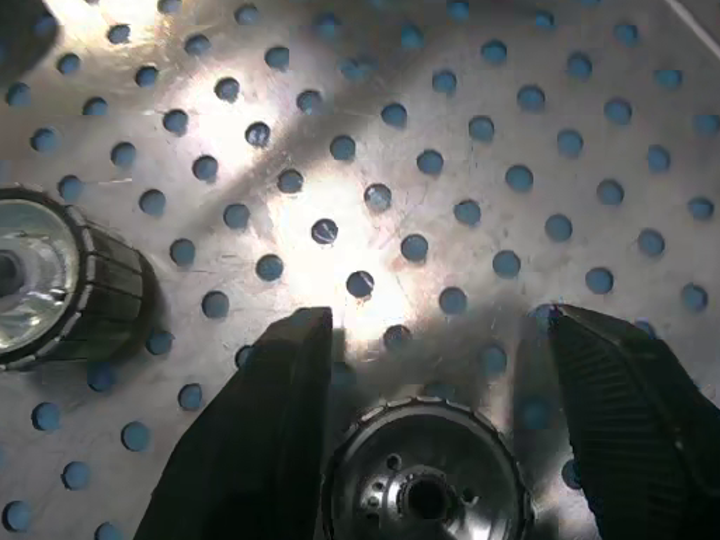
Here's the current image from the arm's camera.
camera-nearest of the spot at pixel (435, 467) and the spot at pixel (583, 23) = spot at pixel (435, 467)
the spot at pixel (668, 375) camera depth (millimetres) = 73
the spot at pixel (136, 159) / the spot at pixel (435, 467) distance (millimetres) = 99
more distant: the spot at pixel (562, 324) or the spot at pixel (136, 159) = spot at pixel (136, 159)
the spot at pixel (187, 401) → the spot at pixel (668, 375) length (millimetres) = 94
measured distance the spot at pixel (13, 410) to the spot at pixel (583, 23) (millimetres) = 161
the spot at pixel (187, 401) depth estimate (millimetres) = 121
